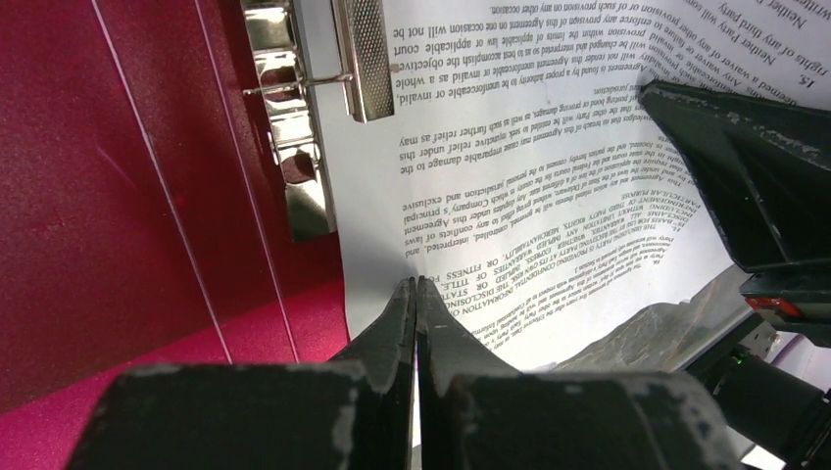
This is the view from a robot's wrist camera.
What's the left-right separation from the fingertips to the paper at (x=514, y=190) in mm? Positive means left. -37
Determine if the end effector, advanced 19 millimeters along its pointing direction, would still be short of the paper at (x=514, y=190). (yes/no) Yes
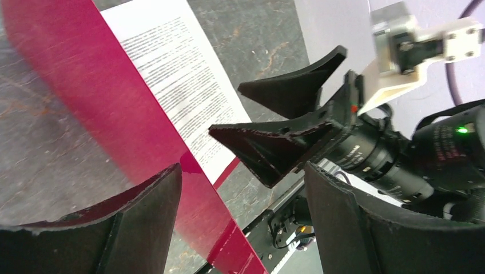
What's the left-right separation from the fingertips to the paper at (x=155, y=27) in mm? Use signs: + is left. +136
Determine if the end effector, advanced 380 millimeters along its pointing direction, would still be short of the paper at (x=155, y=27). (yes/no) No
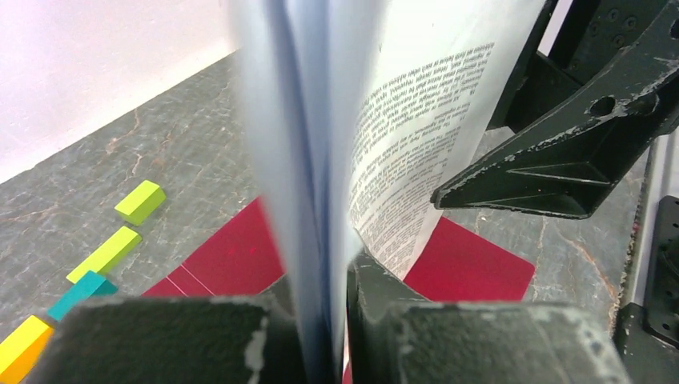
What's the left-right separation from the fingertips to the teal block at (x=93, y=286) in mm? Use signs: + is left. +250
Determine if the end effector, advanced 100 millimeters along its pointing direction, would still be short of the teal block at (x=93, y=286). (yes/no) No
